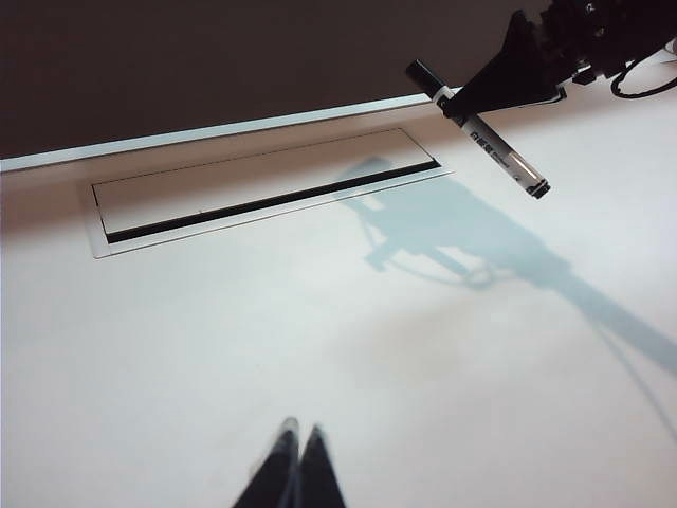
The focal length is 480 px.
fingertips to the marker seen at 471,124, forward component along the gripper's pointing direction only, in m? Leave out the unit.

0.308

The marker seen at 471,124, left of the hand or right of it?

right

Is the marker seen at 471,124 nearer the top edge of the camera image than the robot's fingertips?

yes

